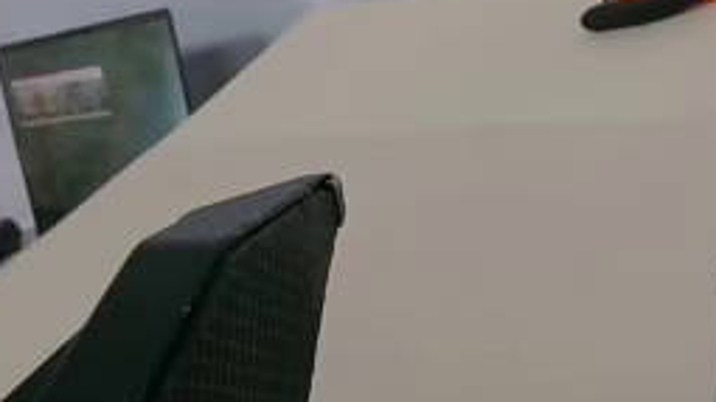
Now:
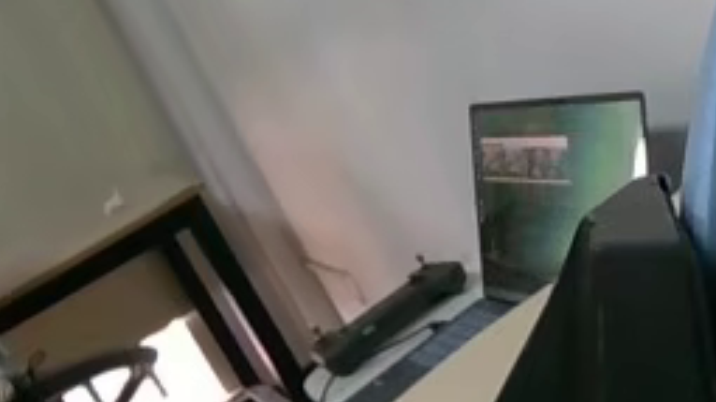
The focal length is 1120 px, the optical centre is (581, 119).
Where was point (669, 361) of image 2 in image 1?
on the gripper
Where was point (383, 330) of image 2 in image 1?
out of view
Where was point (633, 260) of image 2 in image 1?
on the gripper
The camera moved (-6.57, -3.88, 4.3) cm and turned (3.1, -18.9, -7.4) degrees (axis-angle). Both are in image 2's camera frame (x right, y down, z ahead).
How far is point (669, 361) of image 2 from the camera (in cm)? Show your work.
Same point in image 1: it moves with the camera, so can't triangulate
Estimated depth ~ 7.0 cm
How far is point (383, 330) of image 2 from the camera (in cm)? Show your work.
Same point in image 1: out of view, so can't triangulate
Estimated depth ~ 117.6 cm
